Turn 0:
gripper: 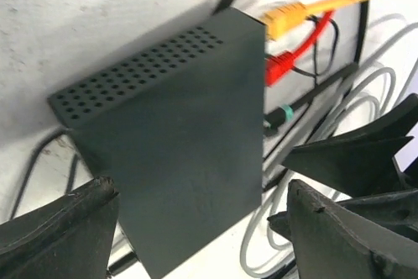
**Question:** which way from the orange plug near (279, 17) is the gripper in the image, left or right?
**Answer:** Left.

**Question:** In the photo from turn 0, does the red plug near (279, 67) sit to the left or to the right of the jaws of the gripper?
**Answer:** Right.

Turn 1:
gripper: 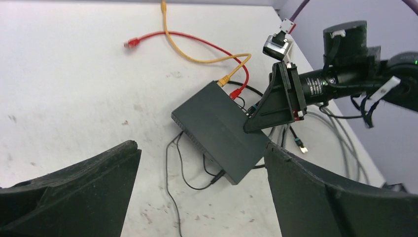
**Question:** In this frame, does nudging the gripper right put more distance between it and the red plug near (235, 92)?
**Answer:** No.

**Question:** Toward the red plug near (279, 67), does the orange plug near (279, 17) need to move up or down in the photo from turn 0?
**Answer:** Down.

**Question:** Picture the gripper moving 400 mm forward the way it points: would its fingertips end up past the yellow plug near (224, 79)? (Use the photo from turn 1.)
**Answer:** Yes.

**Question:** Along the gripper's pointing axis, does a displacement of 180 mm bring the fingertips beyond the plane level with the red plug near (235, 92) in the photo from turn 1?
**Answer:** No.

